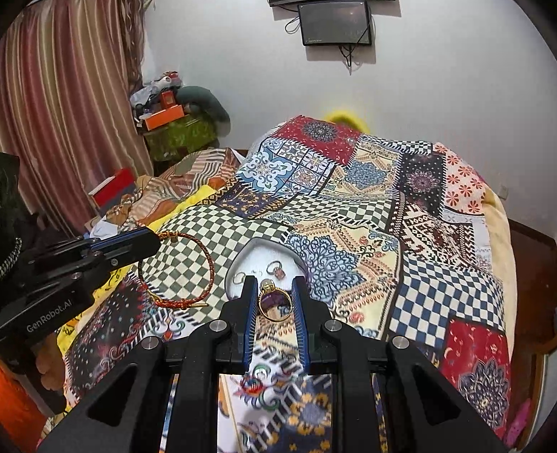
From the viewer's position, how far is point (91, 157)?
1193 millimetres

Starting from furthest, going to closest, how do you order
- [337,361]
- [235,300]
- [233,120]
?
[233,120], [235,300], [337,361]

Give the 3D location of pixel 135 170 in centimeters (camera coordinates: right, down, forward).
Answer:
(-119.6, -47.8, 153.7)

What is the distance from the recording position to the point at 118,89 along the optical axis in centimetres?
118.7

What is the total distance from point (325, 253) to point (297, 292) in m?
0.20

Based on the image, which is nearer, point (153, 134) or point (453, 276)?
point (453, 276)

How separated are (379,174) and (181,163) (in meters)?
1.01

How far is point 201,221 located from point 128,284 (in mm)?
174

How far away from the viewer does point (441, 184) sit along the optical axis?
47.3 centimetres

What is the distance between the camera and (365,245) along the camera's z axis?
30.6cm

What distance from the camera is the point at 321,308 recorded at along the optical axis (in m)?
0.09

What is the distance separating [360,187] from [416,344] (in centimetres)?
41.1

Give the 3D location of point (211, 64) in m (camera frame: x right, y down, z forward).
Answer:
(-0.498, -1.239, 1.296)

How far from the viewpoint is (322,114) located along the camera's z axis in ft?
4.20

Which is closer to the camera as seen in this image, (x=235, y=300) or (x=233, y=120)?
(x=235, y=300)

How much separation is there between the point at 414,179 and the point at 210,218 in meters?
0.53

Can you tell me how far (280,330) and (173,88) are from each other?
166.2 centimetres

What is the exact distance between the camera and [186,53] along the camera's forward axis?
1284 mm

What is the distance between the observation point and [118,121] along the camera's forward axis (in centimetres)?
128.7

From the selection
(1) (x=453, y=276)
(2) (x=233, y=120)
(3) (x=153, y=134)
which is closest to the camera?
(1) (x=453, y=276)

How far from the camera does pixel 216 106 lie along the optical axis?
4.702 feet

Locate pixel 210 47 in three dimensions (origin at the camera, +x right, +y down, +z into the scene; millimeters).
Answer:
(-491, -1341, 1195)

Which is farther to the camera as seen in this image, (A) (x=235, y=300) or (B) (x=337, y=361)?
(A) (x=235, y=300)
